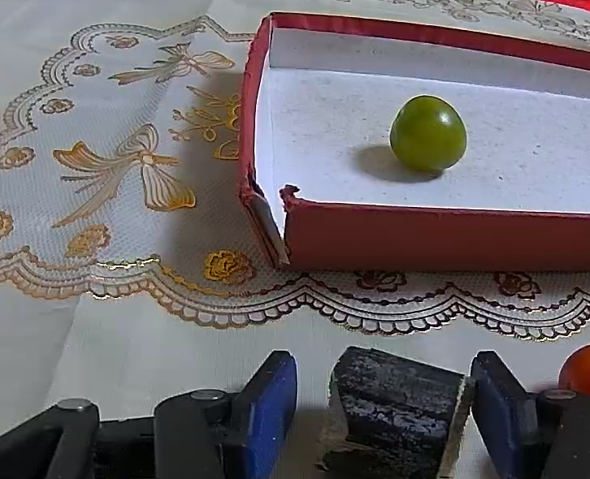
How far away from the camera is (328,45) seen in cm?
35.2

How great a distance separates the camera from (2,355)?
170 mm

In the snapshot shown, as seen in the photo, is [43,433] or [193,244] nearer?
[43,433]

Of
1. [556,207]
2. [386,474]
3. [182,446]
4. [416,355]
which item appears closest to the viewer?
[182,446]

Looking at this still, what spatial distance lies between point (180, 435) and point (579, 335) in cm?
16.2

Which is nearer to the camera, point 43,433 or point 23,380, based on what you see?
point 43,433

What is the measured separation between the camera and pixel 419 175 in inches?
10.89

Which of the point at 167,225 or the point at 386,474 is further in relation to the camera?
the point at 167,225

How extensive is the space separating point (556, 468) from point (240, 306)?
0.137 m

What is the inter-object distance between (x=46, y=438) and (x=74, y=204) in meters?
0.161

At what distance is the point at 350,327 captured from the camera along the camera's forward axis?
0.196 meters

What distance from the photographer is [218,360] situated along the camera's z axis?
0.591 ft

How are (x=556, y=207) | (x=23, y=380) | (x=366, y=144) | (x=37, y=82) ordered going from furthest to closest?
1. (x=37, y=82)
2. (x=366, y=144)
3. (x=556, y=207)
4. (x=23, y=380)

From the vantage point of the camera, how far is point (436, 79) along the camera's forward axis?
1.207 ft

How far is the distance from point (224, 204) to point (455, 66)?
20.1 cm

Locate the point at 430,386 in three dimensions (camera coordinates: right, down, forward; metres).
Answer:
(0.030, 0.033, 0.133)

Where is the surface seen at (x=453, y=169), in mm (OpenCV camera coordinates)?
(76, -34, 284)

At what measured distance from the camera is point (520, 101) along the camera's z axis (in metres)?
0.357

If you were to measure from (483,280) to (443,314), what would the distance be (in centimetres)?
2.7

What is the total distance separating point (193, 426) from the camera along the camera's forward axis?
3.62 inches

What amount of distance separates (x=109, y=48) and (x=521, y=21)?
39.5cm

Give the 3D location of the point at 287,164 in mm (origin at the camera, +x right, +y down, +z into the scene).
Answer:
(-4, -33, 270)

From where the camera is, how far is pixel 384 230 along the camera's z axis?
0.198m
